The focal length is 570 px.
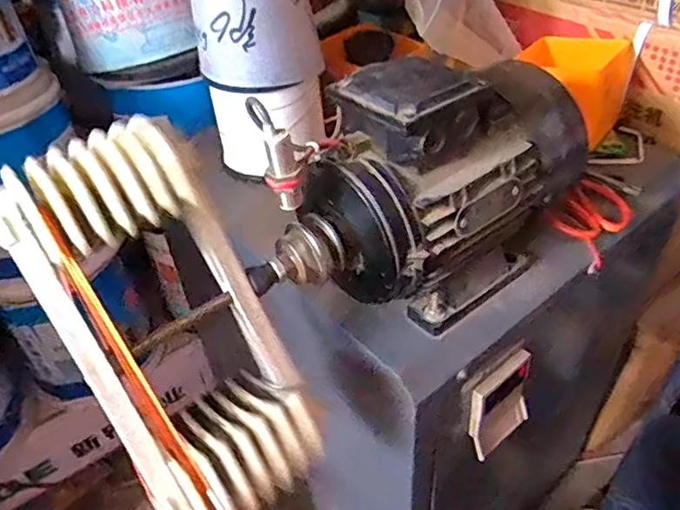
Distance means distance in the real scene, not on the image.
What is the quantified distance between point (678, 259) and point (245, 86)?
619 mm

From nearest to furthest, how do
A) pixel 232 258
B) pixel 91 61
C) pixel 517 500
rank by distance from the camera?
pixel 232 258 < pixel 91 61 < pixel 517 500

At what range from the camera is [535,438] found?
960 mm

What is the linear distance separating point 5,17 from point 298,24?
0.327 metres

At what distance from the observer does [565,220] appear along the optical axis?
1.763 ft

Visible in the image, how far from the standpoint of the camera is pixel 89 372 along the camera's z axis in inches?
13.64

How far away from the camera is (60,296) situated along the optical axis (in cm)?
34.1

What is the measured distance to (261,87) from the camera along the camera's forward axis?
55.8cm

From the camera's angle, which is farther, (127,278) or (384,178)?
(127,278)

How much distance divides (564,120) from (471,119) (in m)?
0.099

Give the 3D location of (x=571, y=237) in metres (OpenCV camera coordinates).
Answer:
(0.215, -0.017, 0.524)

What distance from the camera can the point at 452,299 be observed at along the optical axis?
0.470 metres

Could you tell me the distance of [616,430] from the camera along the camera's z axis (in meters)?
0.928

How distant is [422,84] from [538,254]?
0.687 feet

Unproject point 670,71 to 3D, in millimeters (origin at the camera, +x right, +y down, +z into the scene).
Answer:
(327, -182, 553)

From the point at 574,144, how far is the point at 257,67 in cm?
29.7

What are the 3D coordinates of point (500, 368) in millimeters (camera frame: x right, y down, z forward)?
(146, 102, 512)

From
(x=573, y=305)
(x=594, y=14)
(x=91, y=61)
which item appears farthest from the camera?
(x=573, y=305)

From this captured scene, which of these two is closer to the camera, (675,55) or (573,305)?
(675,55)

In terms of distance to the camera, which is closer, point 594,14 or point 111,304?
point 111,304

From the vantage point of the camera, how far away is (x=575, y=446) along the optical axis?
0.951m

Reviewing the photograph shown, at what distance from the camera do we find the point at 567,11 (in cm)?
60.9

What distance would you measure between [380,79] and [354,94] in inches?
0.88
